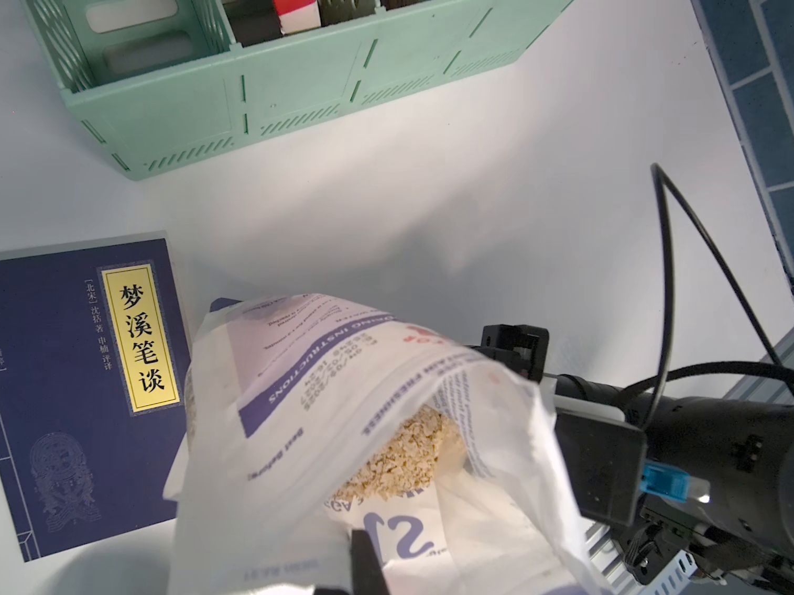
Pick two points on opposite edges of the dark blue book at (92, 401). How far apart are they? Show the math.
True size ~ 18.6 cm
Edge pixels: (53, 252), (127, 531)
Size in the image = sqrt((127 - 53)**2 + (531 - 252)**2) = 289 px
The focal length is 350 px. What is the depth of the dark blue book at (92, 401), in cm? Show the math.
Distance from the camera = focal length * true size / size in the image = 350 * 18.6 / 289 = 22.5 cm
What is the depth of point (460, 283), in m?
0.305
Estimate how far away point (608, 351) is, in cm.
34.9
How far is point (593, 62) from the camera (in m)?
0.325
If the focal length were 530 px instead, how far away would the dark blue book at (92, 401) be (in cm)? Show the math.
Distance from the camera = focal length * true size / size in the image = 530 * 18.6 / 289 = 34.1 cm
